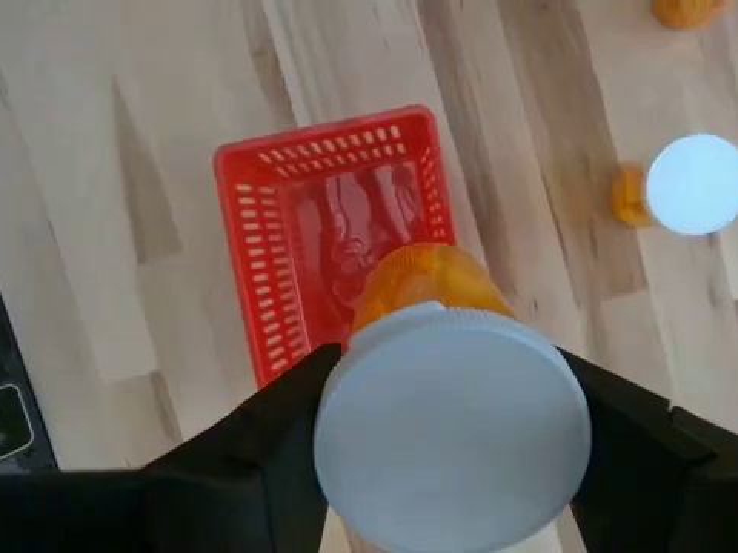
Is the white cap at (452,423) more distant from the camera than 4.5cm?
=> yes
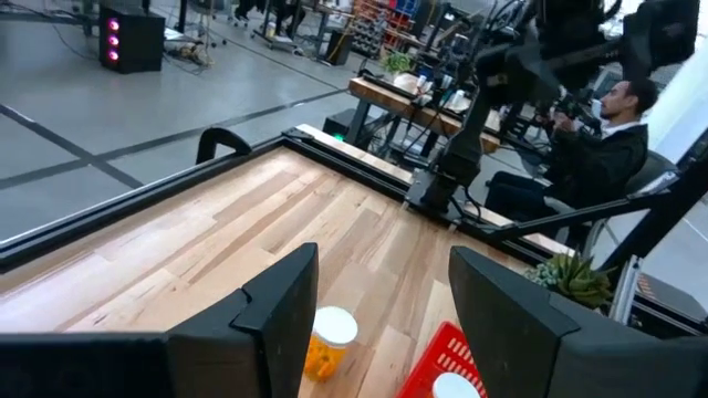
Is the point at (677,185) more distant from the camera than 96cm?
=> no
